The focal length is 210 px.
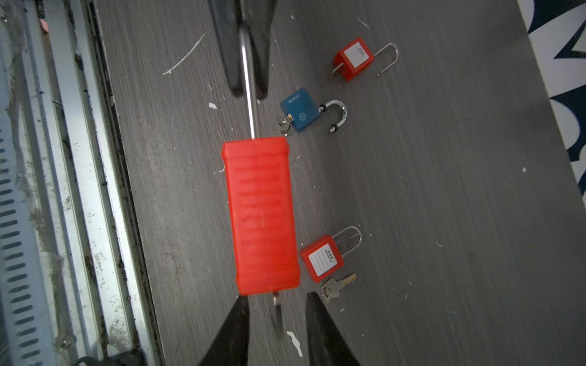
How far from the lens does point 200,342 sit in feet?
0.806

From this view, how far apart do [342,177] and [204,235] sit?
0.200 m

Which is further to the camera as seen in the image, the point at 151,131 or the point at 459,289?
the point at 459,289

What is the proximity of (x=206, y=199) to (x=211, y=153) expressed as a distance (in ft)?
0.185

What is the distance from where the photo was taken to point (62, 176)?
23.9 centimetres

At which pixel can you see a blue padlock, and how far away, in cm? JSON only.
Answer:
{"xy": [299, 109], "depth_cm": 28.0}

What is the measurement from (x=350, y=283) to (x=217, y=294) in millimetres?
176

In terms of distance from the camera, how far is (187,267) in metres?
0.252

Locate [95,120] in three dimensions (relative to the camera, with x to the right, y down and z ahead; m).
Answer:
(-0.225, -0.074, 0.252)

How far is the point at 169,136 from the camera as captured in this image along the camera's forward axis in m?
0.265

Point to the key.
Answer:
(276,312)

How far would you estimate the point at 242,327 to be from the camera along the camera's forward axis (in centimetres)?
7.4

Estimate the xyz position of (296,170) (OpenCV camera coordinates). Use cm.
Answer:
(2.3, -1.8, 28.6)

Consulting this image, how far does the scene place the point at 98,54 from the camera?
27.1cm

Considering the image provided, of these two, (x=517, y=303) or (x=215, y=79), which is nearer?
(x=215, y=79)

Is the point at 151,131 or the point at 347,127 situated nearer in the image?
the point at 151,131

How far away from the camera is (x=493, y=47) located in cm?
37.1

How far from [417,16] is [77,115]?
0.525 metres

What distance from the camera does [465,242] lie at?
31.8 cm
